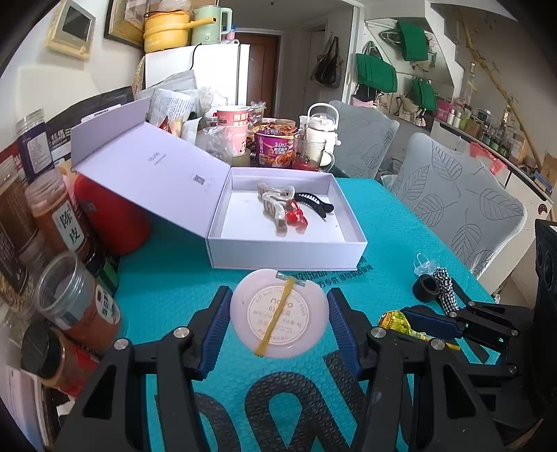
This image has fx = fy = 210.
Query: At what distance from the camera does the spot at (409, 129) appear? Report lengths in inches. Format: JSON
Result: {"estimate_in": 68}
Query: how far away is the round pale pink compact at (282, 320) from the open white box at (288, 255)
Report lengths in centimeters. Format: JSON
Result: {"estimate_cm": 18}
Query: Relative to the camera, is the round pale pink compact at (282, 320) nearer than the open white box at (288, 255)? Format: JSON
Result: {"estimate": true}
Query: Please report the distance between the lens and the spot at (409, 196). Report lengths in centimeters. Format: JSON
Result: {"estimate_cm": 56}
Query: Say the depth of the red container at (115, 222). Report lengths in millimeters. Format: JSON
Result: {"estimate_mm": 258}
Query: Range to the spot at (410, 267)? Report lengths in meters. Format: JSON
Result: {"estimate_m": 0.33}
